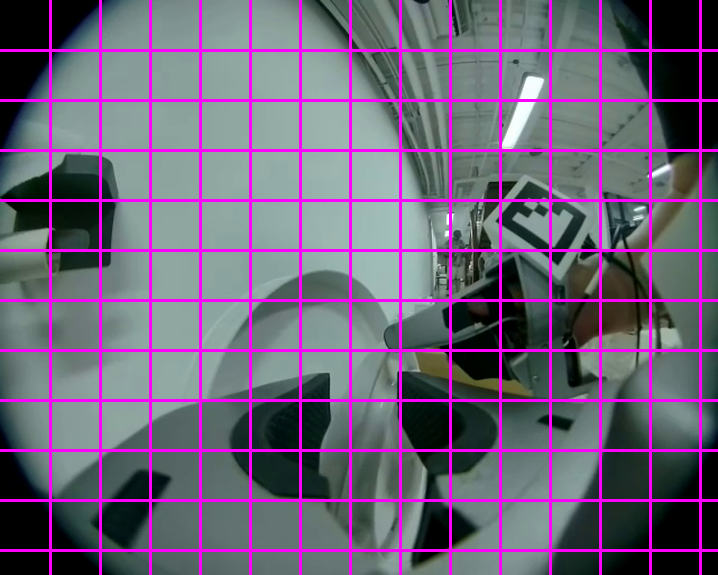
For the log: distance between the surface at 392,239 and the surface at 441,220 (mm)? 4530 millimetres
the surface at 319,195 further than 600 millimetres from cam nope
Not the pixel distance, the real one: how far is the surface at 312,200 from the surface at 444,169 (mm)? 2758 millimetres
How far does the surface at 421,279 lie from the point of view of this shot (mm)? 2399 millimetres
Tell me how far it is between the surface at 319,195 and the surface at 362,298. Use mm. 356 millimetres
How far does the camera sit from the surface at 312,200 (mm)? 421 millimetres
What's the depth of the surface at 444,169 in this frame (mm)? 2160 millimetres
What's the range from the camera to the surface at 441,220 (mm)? 4662 millimetres
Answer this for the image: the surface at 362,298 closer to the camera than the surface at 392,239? yep
